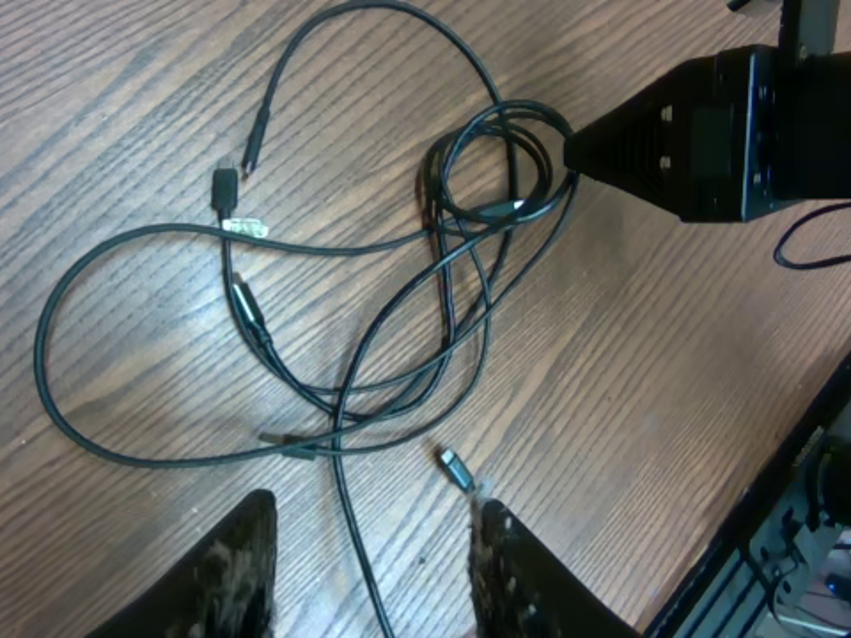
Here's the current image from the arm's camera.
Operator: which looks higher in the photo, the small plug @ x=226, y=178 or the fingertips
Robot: The small plug @ x=226, y=178.
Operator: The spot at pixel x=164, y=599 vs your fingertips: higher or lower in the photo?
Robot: Lower.
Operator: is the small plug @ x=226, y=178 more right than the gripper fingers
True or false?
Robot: False.
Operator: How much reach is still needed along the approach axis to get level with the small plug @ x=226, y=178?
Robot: 23.8 cm.
